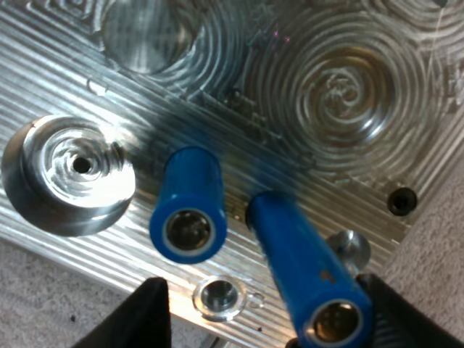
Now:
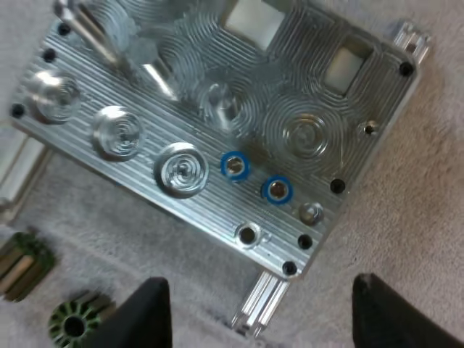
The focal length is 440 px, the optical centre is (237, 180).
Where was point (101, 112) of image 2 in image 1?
out of view
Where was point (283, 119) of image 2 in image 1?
[298, 58]
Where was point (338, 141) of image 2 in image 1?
[413, 107]
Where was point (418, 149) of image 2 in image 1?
out of view
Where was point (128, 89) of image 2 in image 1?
out of view
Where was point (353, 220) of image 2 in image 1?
hidden
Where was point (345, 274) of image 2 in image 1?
hidden
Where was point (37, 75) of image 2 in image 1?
out of view
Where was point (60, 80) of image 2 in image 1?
out of view
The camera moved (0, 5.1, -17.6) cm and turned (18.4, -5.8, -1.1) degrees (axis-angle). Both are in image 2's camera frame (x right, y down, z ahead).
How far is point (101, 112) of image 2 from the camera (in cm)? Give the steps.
Same point in image 1: out of view, so can't triangulate
Depth by eye ≈ 31.4 cm
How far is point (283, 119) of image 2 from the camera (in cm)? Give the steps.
Same point in image 1: (298, 58)
Lens distortion: small
With the camera's turn undone = (298, 58) rotated by (-18.4, 5.8, 1.1) degrees = (343, 203)
Parallax in y = 203 - 119 = 84 px
Pixels from centre = 203 - 180 = 23 px
Depth = (focal length × move down - pixels from centre × move ahead) / parallax = (440 × 5.1 - 23 × (-17.6)) / 84 = (2244 - (-404.8)) / 84 = 2648.8 / 84 = 31.5 cm
